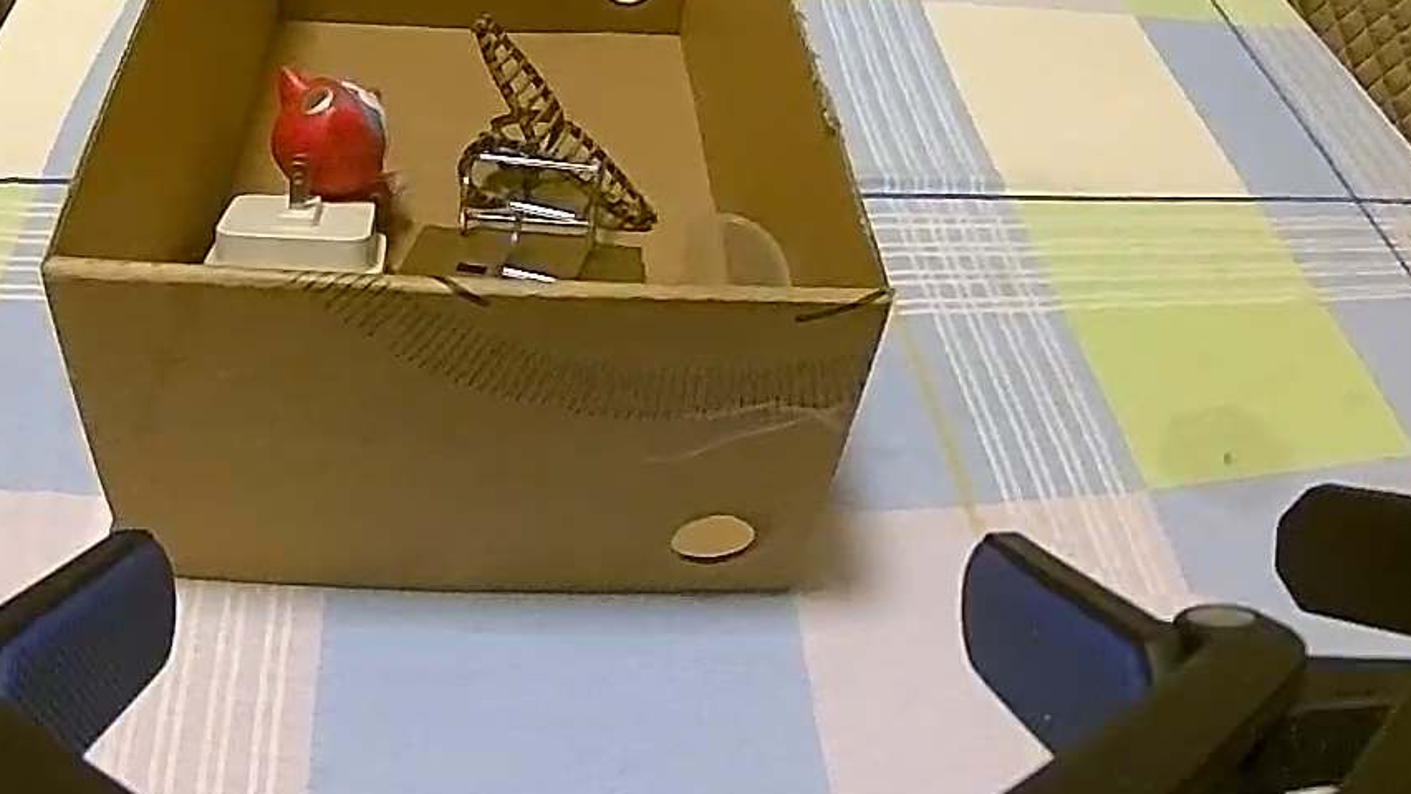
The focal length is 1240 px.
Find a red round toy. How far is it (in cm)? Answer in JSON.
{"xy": [330, 131], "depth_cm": 45.1}
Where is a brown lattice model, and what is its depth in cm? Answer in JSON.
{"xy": [547, 123], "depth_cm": 55.8}
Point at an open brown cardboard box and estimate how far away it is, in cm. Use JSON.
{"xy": [462, 418], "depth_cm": 31.7}
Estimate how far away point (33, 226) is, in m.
0.489
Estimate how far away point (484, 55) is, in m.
0.597
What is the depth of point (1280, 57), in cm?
68.2
